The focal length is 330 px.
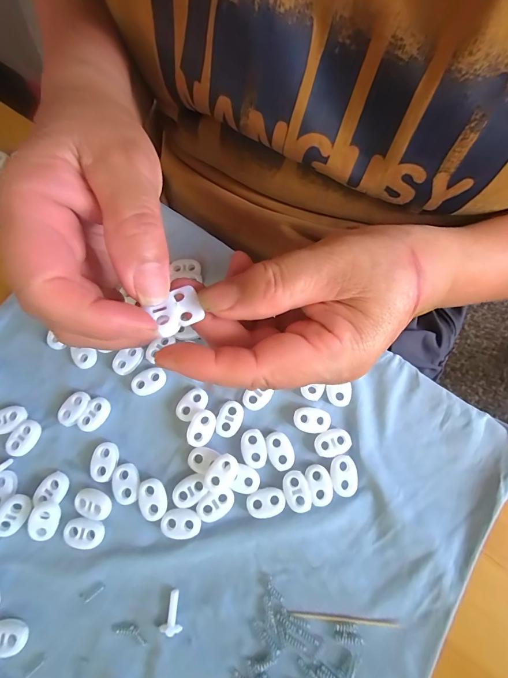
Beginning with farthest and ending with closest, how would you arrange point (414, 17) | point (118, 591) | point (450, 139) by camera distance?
1. point (118, 591)
2. point (450, 139)
3. point (414, 17)

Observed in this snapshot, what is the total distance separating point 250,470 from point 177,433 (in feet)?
0.16

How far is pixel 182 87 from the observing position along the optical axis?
19.0 centimetres

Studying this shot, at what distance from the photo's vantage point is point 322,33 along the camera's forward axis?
15.0 cm

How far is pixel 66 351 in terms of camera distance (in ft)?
0.72

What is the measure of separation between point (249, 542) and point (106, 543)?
3.18 inches

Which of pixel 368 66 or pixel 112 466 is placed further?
pixel 112 466

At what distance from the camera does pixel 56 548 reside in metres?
0.19

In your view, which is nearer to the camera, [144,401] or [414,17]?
[414,17]

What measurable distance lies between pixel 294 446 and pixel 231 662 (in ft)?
0.37

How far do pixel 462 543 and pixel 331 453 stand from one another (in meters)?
0.09

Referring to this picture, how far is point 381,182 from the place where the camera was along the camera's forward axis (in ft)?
0.60

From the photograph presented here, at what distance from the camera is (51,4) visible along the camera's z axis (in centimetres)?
19.2

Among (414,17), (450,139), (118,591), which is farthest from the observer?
(118,591)

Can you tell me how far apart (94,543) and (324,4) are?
0.29m

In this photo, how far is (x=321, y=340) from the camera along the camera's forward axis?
0.418 ft

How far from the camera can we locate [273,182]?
21.3cm

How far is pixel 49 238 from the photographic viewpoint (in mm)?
111

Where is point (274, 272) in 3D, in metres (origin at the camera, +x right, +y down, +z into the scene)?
(0.008, -0.027, 0.132)

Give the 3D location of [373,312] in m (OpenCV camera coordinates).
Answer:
(0.048, -0.011, 0.132)

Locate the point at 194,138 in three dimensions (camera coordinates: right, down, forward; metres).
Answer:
(-0.040, -0.137, 0.223)

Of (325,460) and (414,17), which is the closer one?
(414,17)
